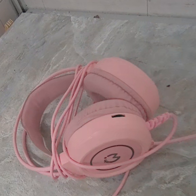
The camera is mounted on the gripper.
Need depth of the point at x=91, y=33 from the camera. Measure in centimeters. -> 51.6 cm
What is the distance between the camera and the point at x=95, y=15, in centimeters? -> 56.5 cm
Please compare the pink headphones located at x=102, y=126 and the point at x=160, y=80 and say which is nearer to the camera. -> The pink headphones located at x=102, y=126
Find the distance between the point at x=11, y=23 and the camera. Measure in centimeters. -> 65.7 cm
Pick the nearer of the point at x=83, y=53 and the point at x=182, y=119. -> The point at x=182, y=119
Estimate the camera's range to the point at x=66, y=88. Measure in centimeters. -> 38.1 cm
